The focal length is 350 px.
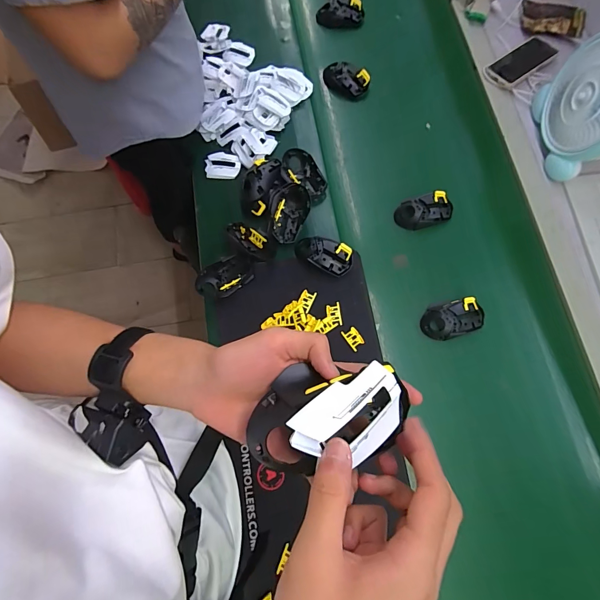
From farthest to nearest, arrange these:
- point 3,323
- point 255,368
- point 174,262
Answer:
point 174,262, point 3,323, point 255,368

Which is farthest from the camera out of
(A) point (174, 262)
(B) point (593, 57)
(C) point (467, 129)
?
(A) point (174, 262)

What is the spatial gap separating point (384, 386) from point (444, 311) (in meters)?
0.474

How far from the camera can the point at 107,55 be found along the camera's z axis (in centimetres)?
48.6

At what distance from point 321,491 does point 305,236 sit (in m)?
0.598

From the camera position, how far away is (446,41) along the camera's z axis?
870 millimetres

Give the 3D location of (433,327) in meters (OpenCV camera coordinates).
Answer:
(0.256, 0.053, 0.663)

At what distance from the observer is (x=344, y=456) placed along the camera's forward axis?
8.02 inches

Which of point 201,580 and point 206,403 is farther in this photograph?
point 201,580

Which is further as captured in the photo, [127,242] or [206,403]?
[127,242]

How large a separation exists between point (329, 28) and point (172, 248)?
3.513ft

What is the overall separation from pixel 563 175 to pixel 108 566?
0.962 m

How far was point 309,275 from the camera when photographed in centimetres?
70.5

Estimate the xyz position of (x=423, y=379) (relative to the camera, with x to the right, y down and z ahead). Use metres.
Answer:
(0.259, 0.168, 0.728)

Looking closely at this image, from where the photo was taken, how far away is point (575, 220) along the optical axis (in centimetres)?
72.5

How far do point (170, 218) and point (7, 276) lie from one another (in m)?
0.773

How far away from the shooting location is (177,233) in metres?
1.042

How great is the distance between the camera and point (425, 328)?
679mm

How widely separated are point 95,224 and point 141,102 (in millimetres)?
1212

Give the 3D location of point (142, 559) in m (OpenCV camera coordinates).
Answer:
(-0.117, 0.193, 0.259)

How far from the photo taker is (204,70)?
85.7 cm

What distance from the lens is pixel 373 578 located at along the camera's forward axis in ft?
0.557

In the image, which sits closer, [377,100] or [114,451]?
[114,451]
